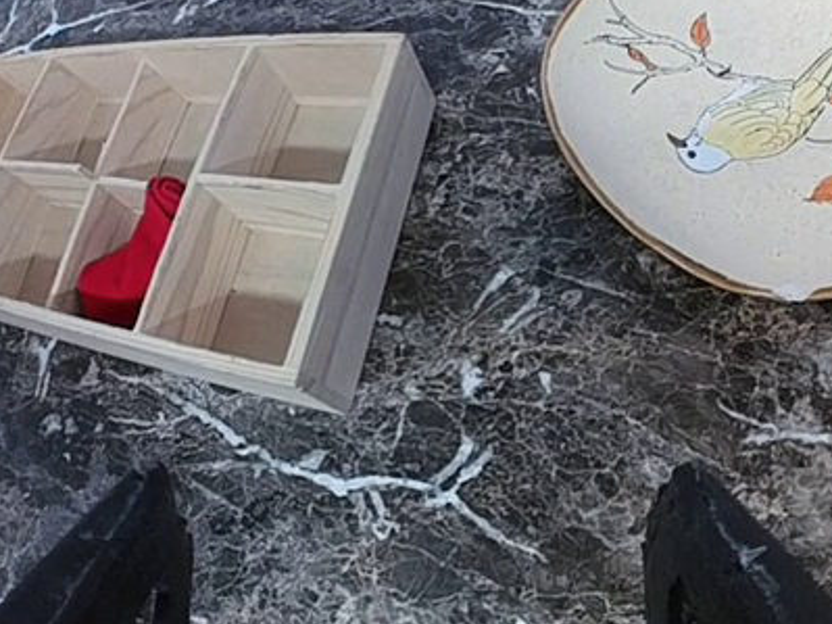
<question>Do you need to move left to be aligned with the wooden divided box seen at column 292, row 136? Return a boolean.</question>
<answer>true</answer>
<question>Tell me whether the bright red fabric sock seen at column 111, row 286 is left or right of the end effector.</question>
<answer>left</answer>
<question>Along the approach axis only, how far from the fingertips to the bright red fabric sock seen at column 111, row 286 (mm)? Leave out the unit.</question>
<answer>206</answer>
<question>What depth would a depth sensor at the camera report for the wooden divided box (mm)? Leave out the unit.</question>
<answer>363</answer>
